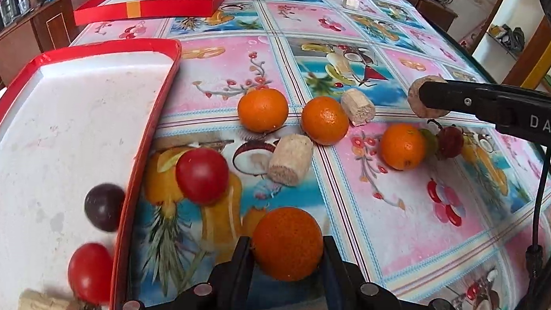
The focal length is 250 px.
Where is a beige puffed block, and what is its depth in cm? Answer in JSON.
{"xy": [289, 163], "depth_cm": 13.9}
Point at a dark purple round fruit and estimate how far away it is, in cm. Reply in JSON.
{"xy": [104, 201], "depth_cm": 10.5}
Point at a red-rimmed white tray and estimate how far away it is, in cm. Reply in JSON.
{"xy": [122, 7], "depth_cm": 23.5}
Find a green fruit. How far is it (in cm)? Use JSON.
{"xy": [431, 138], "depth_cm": 18.1}
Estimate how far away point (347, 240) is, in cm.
14.3
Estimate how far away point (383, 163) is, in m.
0.182
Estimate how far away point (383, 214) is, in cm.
15.7
